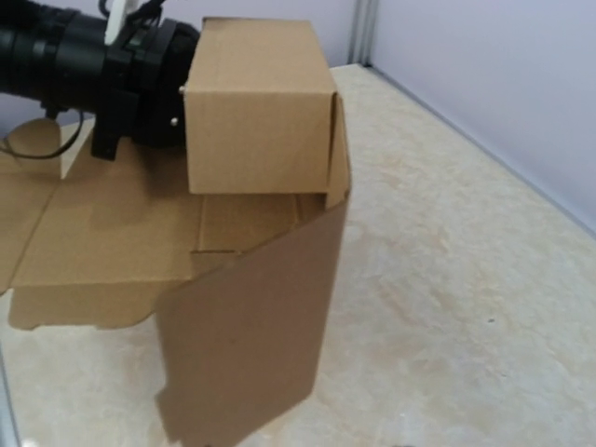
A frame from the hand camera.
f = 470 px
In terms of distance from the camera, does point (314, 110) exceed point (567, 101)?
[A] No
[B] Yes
[A]
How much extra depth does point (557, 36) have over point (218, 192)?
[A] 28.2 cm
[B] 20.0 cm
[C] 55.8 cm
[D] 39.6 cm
[D]
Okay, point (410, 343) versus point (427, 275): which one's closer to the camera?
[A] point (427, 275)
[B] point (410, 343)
[B]
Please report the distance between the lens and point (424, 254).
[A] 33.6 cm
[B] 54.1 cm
[B]
